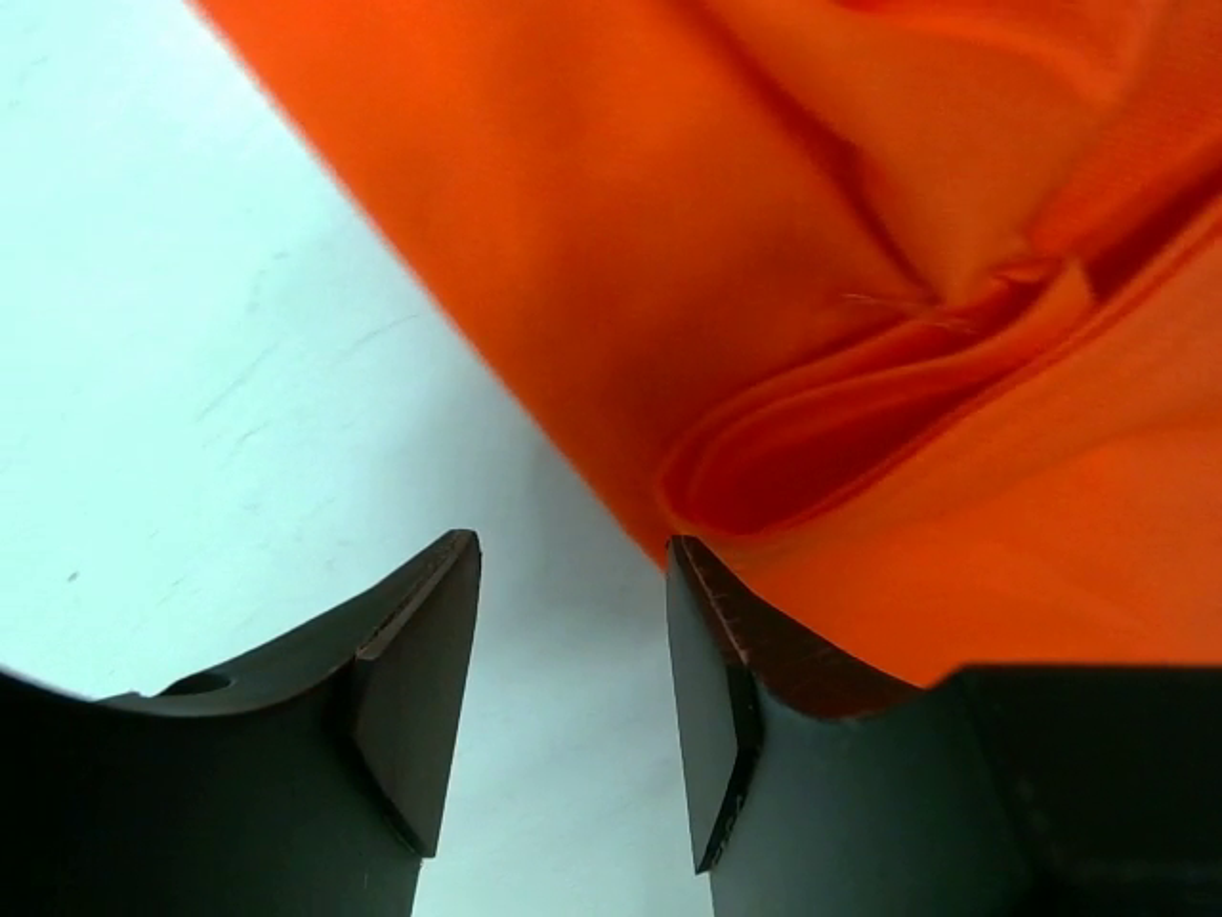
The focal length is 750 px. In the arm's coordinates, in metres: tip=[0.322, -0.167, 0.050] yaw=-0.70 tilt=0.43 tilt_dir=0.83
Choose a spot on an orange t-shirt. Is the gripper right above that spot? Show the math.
Orange t-shirt: at (846, 281)
Going straight down, the gripper lands at: (572, 465)
Gap right in the image ≈ 0.057 m
Gap up in the image ≈ 0.048 m
Image right, in the arm's axes = (cos(yaw), sin(yaw)) = (cos(-0.70), sin(-0.70)) = (0.765, -0.644)
Image up, in the arm's axes = (-sin(yaw), cos(yaw)) = (0.644, 0.765)
Move = gap right × image right + gap up × image up = 0.057 × (0.765, -0.644) + 0.048 × (0.644, 0.765) = (0.075, 0.000) m
Target = tip + move = (0.322, -0.167) + (0.075, 0.000) = (0.397, -0.167) m
Length of the move = √(0.075² + 0.000²) = 0.075 m
Lined up (within 0.02 m)? 0.075 ≥ 0.02, so no
